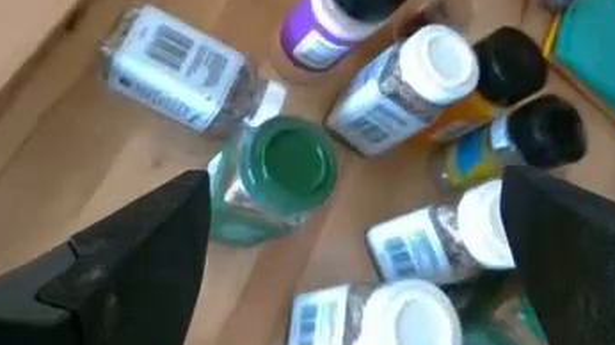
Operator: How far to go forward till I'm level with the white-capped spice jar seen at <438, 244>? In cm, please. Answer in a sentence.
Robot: Depth-wise, along the approach, the white-capped spice jar seen at <438, 244> lies in front of the fingers by 16.7 cm.
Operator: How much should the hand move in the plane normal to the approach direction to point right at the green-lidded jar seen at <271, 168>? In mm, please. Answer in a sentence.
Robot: To line the gripper up with the green-lidded jar seen at <271, 168> in its own frame, it should move 22 mm to the left and 63 mm down.
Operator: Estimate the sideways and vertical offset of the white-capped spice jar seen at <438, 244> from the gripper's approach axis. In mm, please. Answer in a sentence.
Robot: Aligning the claw with the white-capped spice jar seen at <438, 244> in the tool frame takes 65 mm to the right and 128 mm down.
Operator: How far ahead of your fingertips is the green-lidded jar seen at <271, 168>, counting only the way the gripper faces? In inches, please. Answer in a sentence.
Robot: The along-axis distance from the fingertips to the green-lidded jar seen at <271, 168> works out to 5.2 in.
